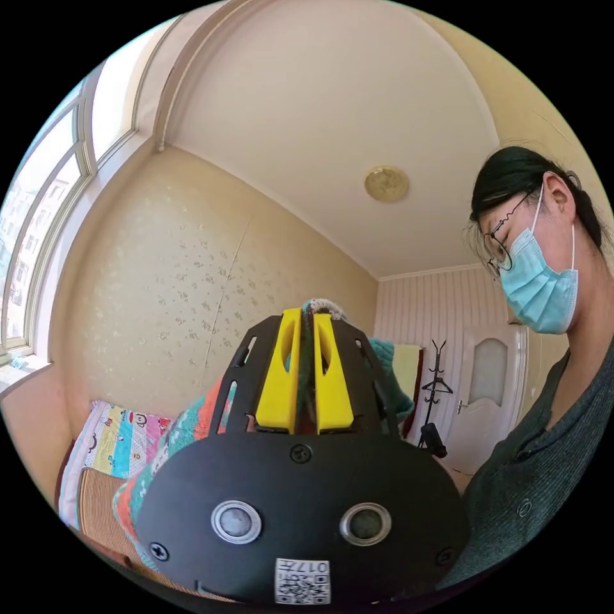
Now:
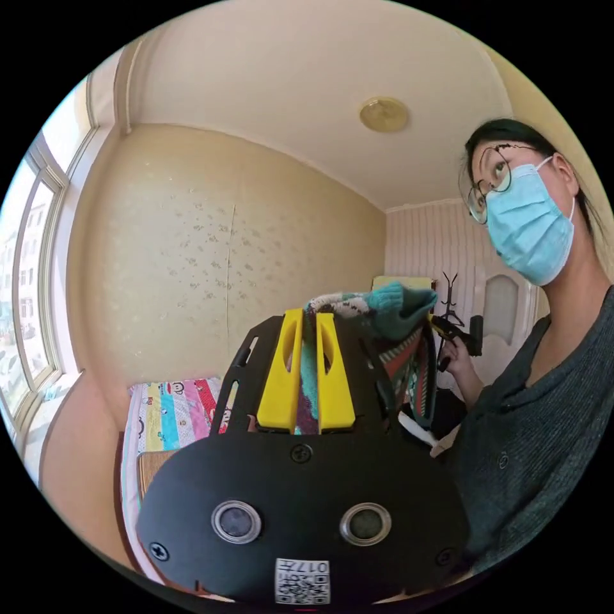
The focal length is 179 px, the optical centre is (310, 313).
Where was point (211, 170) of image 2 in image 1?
[222, 214]
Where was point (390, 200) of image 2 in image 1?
[384, 269]
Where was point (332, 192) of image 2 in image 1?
[330, 257]
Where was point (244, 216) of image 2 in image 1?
[243, 265]
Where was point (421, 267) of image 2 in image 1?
[410, 335]
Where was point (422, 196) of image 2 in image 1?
[414, 266]
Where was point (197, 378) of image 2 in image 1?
[162, 416]
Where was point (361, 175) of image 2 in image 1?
[358, 243]
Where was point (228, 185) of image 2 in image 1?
[234, 231]
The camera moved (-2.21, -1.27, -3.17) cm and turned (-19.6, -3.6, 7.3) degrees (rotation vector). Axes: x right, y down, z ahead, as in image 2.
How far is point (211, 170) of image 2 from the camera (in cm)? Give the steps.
Same point in image 1: (222, 214)
Lens distortion: too large to triangulate
Depth by eye: about 115.1 cm
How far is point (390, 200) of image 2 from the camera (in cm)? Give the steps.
Same point in image 1: (384, 269)
Lens distortion: too large to triangulate
Depth by eye: about 233.6 cm
